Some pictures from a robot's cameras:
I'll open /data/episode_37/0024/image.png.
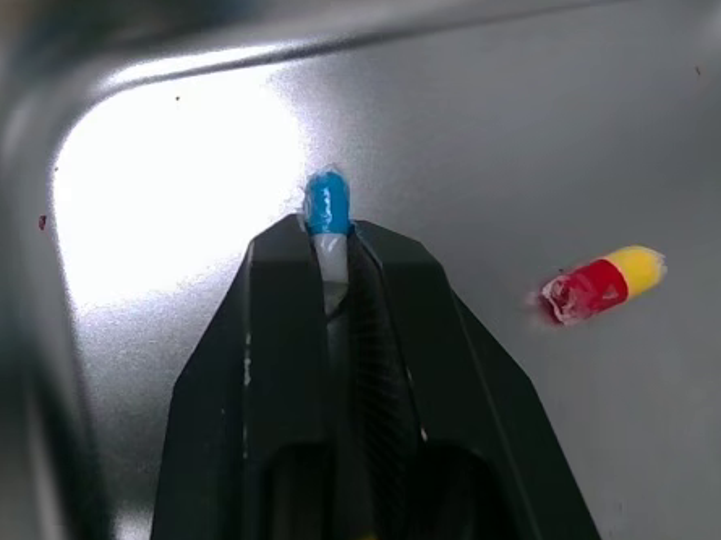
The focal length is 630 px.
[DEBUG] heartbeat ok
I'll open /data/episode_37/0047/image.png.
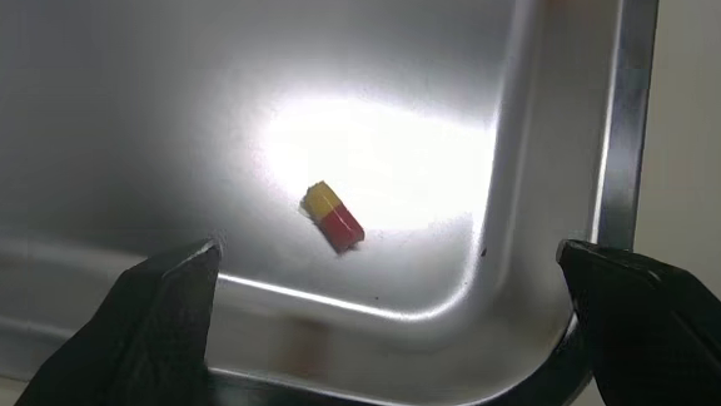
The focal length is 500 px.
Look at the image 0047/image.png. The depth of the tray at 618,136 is 11.5 cm.
